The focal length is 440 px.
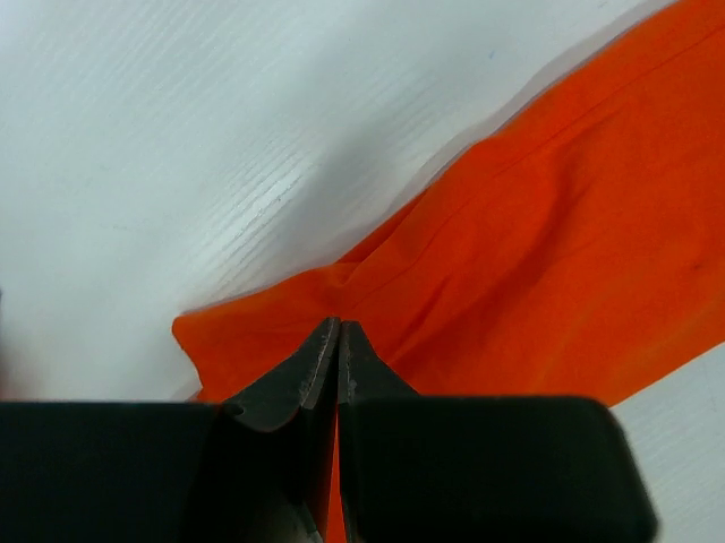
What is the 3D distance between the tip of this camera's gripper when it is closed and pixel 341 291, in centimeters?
3.7

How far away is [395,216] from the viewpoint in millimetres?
188

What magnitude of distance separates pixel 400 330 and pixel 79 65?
167 millimetres

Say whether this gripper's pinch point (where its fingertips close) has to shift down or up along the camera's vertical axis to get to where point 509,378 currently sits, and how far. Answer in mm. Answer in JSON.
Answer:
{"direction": "down", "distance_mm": 26}

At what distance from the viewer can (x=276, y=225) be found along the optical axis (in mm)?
189

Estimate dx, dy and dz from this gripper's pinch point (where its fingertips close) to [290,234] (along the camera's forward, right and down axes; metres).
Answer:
(0.041, -0.023, -0.036)

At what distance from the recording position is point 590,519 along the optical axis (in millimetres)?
30

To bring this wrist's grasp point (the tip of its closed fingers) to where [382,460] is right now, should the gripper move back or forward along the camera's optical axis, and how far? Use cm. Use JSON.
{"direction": "back", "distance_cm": 11.7}

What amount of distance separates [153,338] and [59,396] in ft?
0.18

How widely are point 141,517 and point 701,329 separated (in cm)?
23.4

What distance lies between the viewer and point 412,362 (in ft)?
0.63

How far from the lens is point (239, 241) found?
190 mm

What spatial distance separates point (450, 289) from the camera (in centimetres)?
18.7

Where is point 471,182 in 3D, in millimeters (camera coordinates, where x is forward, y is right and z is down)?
(178, 46, -39)

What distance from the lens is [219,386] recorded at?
0.650ft

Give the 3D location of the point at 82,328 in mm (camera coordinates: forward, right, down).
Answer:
(198, -125, 23)

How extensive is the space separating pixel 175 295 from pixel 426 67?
14.3 cm

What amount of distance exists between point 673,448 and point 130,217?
279 mm

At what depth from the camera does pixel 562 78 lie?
6.95 inches

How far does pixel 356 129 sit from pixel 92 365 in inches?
6.31

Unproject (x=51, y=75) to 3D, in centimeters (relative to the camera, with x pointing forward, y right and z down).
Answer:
(17.3, -12.1, -8.0)

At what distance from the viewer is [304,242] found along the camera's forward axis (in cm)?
19.1
